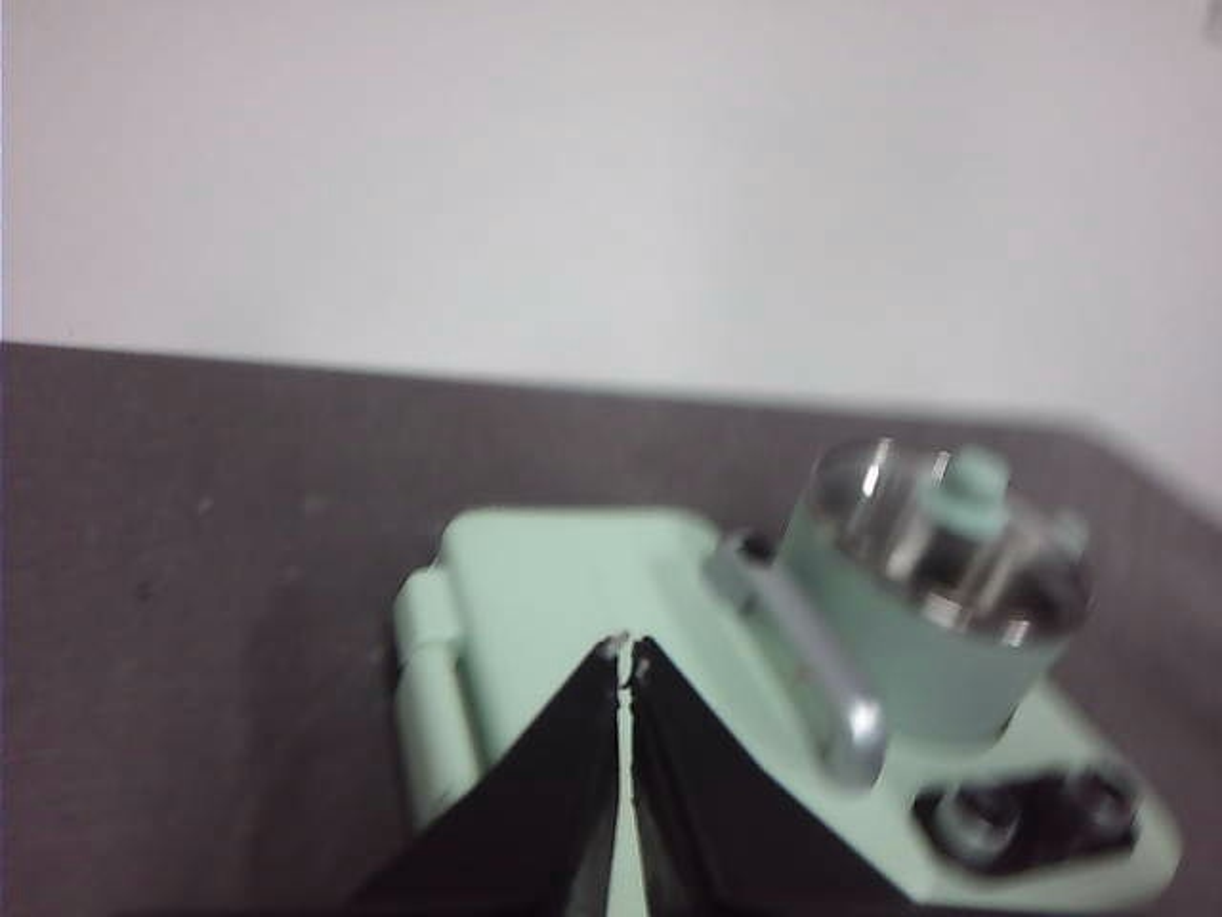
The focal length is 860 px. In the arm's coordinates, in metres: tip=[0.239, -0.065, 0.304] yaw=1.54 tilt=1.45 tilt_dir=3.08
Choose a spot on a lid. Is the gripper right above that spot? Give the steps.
Lid: at (936, 524)
Going straight down, the gripper lands: below the picture
Offset right in the picture ≈ 0.193 m
Offset up in the picture ≈ 0.294 m
Picture right, in the arm's axes = (cos(yaw), sin(yaw)) = (cos(1.54), sin(1.54)) = (0.031, 1.000)
Picture up, in the arm's axes = (-sin(yaw), cos(yaw)) = (-1.000, 0.031)
Move = offset right * picture right + offset up * picture up = 0.193 * (0.031, 1.000) + 0.294 * (-1.000, 0.031) = (-0.288, 0.202) m
Goal = tip + move = (0.239, -0.065) + (-0.288, 0.202) = (-0.049, 0.137) m
Distance to move = sqrt((-0.288)^2 + 0.202^2) = 0.352 m
Lined up (within 0.02 m)? 0.352 >= 0.02, so no
